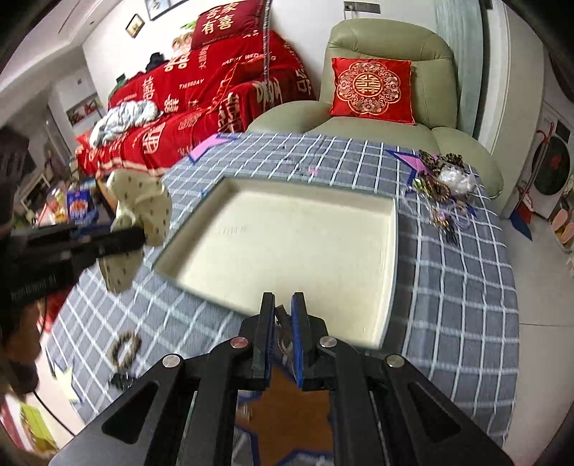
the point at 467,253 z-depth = 0.240 metres
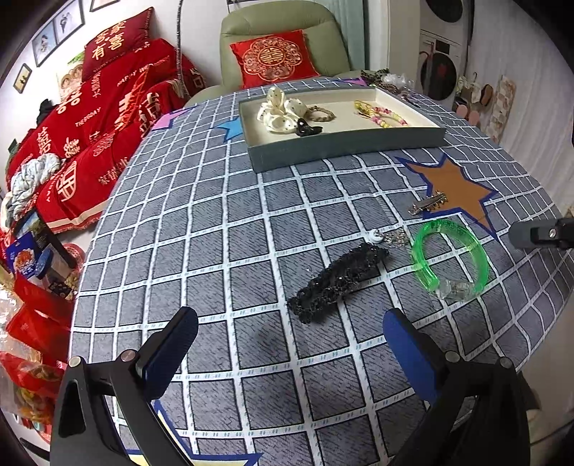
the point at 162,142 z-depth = 0.356 metres
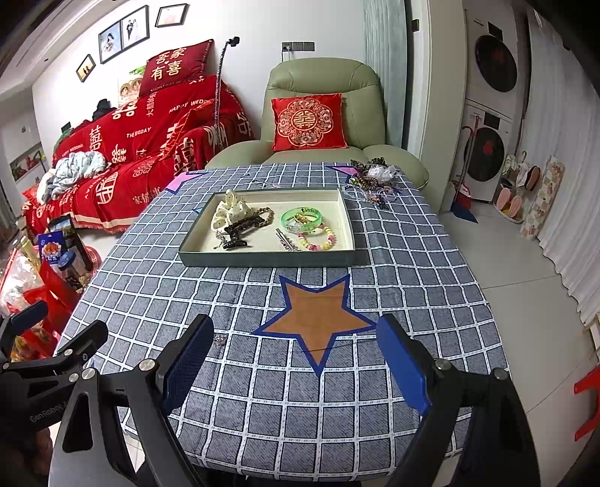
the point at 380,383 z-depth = 0.221 metres
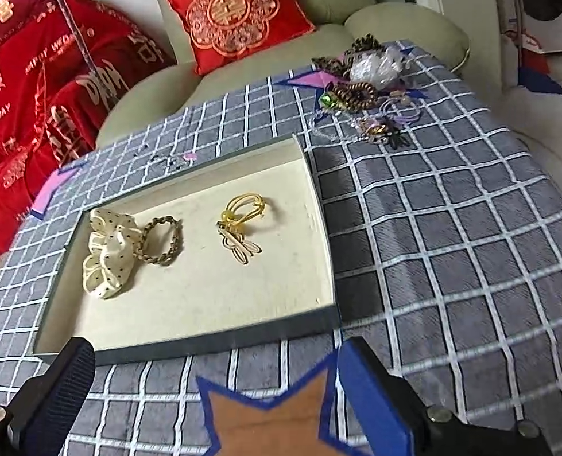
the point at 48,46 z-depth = 1.246 metres
